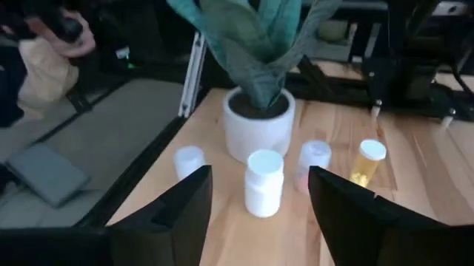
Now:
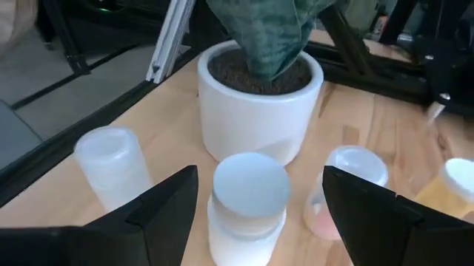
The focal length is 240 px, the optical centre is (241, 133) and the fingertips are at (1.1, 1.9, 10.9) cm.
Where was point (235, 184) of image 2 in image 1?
[259, 164]
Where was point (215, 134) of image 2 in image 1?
[237, 145]
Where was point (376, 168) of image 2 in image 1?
[326, 150]
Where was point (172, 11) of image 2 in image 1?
[191, 69]
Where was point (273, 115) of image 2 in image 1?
[270, 129]
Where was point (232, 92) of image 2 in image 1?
[245, 119]
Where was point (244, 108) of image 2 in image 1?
[252, 127]
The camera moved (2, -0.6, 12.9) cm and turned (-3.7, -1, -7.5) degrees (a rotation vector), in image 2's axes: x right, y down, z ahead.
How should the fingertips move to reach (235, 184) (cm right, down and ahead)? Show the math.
Same point in image 1: (259, 164)
Lens distortion: small
Corrected for the turn = (259, 164) rotated by (3.7, 1, 7.5) degrees = (260, 151)
Disparity in y = 151 - 184 = -33 px
Pixels from centre = 151 - 133 = 18 px
Depth = (focal length × move down - pixels from centre × move ahead) / disparity = (240 × (-0.6) - 18 × 12.9) / (-33) = (-144 - 232.2) / (-33) = -376.2 / (-33) = 11.4 cm
Right of the camera = (x - centre x) × depth / focal length = (235 - 241) × 11.4 / 240 = -0.3 cm
Down from the camera = (y - centre y) × depth / focal length = (184 - 133) × 11.4 / 240 = 2.4 cm
From the fingertips = (right, down, depth) - fingertips = (-0.3, 2.4, 11.4) - (1.1, 1.9, 10.9) = (-1.4, 0.5, 0.5) cm
Between the fingers? yes
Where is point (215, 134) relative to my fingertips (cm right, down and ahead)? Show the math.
Same point in image 1: (237, 145)
Lens distortion: small
Corrected for the turn = (237, 145) rotated by (3.7, 1, 7.5) degrees = (241, 129)
Disparity in x = 241 - 215 = 26 px
Pixels from centre = 241 - 241 = 0 px
Depth = (focal length × move right - pixels from centre × move ahead) / disparity = (240 × 2 - 0 × 12.9) / 26 = (480 - 0) / 26 = 480 / 26 = 18.5 cm
Right of the camera = (x - centre x) × depth / focal length = (215 - 241) × 18.5 / 240 = -2.0 cm
Down from the camera = (y - centre y) × depth / focal length = (134 - 133) × 18.5 / 240 = 0.1 cm
From the fingertips = (right, down, depth) - fingertips = (-2.0, 0.1, 18.5) - (1.1, 1.9, 10.9) = (-3.1, -1.8, 7.6) cm
Between the fingers? no
